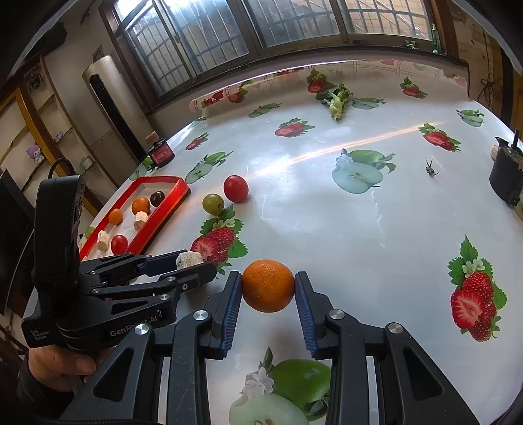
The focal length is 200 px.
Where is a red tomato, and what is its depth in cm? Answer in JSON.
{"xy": [235, 186], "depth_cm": 23.1}
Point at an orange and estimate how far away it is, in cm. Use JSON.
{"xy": [267, 282], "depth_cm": 11.2}
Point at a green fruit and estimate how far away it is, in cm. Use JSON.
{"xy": [302, 381], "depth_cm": 10.7}
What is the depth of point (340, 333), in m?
0.066
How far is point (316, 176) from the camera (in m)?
0.234
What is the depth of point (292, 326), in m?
0.137
